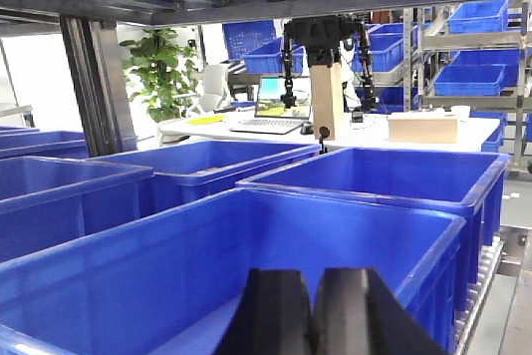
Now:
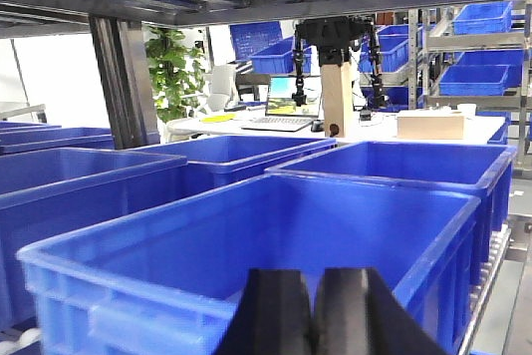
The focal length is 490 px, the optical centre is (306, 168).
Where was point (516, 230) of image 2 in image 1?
[509, 243]
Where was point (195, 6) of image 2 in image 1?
[172, 5]
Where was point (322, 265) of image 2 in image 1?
hidden
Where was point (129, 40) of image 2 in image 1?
[101, 41]
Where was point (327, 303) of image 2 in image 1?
on the gripper
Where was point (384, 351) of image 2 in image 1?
on the gripper
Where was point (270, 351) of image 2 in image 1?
on the gripper
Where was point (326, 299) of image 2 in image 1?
on the gripper
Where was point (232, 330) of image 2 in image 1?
on the gripper
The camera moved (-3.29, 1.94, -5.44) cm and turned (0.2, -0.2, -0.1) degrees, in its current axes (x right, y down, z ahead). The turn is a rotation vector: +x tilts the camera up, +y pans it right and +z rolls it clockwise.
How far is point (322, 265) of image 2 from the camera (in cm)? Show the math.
Same point in image 1: hidden, so can't triangulate
Estimated depth: about 75.0 cm
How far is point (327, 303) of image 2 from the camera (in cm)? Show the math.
Same point in image 1: it moves with the camera, so can't triangulate
Estimated depth: about 10.4 cm
